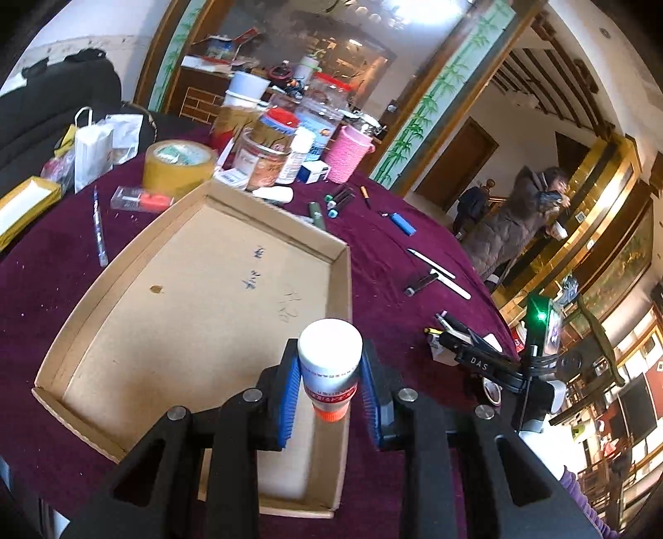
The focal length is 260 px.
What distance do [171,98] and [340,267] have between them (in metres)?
1.469

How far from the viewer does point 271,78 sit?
3.193ft

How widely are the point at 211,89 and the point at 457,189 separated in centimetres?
499.8

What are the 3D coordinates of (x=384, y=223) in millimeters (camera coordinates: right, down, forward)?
(126, -128, 575)

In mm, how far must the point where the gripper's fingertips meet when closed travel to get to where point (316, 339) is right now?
27

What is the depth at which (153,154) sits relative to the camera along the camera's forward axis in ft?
0.809

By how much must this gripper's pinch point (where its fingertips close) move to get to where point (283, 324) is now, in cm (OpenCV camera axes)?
(-4.5, 1.0, 11.2)

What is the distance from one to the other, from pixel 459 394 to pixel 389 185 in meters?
1.438

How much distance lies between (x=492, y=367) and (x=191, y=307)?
0.955 feet

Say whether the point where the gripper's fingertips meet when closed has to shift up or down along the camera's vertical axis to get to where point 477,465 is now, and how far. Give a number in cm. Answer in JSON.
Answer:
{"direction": "down", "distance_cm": 1.7}

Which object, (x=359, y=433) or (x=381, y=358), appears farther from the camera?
(x=381, y=358)

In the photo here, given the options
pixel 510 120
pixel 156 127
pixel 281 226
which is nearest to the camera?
pixel 281 226

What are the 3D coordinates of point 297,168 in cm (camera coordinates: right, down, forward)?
(-6.2, -20.9, 44.8)

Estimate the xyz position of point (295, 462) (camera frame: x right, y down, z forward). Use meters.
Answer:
(-0.026, 0.139, 0.155)

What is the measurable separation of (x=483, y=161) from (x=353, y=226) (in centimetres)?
535.4

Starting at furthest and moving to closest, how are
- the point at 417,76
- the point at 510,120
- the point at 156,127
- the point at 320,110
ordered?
1. the point at 510,120
2. the point at 417,76
3. the point at 156,127
4. the point at 320,110

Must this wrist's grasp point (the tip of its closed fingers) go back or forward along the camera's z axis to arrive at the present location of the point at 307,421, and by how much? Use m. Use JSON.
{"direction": "forward", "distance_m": 0.054}

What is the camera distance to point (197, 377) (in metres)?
0.164

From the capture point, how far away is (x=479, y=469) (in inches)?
1.77

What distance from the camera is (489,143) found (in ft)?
12.724

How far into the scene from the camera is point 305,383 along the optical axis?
0.358 ft

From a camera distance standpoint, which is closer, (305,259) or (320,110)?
(305,259)

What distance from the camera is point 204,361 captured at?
176 mm

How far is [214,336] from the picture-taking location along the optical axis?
0.640 ft

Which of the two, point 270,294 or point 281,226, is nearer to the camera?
point 270,294

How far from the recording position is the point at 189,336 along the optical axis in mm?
183

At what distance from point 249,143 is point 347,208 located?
0.259 meters
